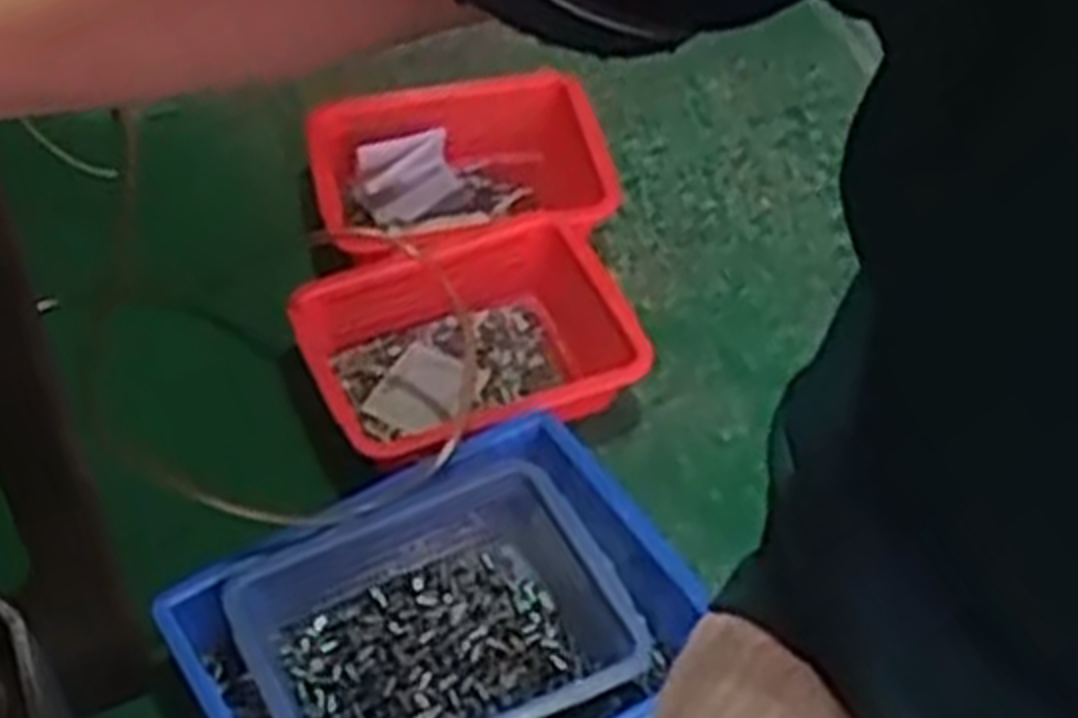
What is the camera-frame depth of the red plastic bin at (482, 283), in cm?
152.7
